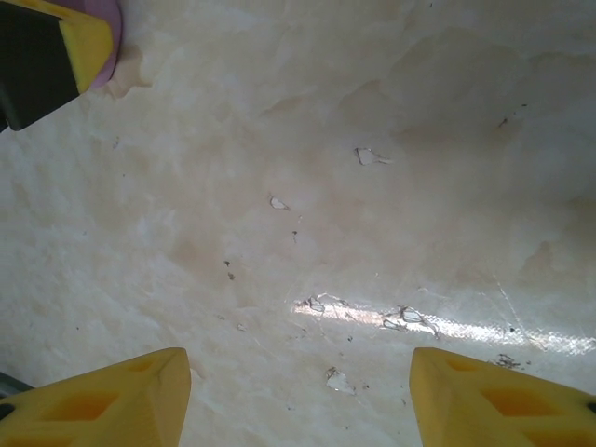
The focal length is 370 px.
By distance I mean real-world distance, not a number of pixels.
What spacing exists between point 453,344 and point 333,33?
140mm

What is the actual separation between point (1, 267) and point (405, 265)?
1.328ft

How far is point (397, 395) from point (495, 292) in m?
0.070

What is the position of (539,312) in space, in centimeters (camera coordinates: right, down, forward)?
(9.1, 3.2, 13.6)

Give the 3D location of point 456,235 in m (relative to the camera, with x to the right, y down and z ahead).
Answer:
(0.063, 0.003, 0.145)

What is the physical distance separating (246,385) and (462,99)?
19.4 cm

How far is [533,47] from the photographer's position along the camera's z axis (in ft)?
0.396

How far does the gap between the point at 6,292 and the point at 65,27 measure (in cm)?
32.4

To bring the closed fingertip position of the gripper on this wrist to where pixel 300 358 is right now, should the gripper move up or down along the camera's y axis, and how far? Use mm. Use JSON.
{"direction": "down", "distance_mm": 36}

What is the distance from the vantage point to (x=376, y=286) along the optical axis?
0.167 meters

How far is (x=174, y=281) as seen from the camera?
0.237m

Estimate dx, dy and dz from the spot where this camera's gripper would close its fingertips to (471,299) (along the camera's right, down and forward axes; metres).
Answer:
(0.070, -0.006, 0.054)

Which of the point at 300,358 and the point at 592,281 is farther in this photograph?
the point at 300,358

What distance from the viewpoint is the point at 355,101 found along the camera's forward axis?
154 mm

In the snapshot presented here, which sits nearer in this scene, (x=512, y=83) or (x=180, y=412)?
(x=180, y=412)

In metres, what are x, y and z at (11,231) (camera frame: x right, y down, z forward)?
(-0.267, 0.004, 0.337)

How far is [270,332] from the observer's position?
205 millimetres

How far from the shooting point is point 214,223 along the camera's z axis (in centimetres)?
20.8

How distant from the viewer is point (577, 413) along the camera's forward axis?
0.061m

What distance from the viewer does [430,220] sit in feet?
0.489

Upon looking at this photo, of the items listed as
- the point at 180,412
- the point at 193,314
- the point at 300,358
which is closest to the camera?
the point at 180,412

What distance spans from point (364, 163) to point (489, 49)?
60 mm

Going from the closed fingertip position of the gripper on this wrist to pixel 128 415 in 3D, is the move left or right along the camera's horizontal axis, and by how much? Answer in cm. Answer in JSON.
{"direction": "left", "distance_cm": 3.0}

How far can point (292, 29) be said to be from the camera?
0.161 m

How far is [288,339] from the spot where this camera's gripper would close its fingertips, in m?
0.110

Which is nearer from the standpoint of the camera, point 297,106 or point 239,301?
point 297,106

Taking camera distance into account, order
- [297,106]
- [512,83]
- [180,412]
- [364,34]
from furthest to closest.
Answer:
[297,106] > [364,34] > [512,83] > [180,412]
